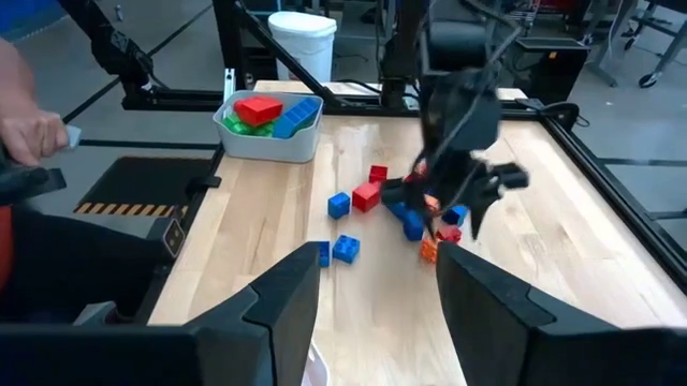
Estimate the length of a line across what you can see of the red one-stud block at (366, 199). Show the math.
Real size ≈ 5.0 cm
Endpoints: (366, 182), (366, 211)
Apparent size = 211 − 182 = 29 px
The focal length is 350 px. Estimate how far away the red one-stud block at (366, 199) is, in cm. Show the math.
Depth = focal length × real size ÷ apparent size = 350 × 5.0 ÷ 29 = 60.3 cm
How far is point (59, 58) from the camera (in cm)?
339.2
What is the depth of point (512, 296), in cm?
7.0
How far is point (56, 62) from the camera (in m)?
3.303
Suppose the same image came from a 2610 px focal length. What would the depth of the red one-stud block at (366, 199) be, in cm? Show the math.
Depth = focal length × real size ÷ apparent size = 2610 × 5.0 ÷ 29 = 450.0 cm
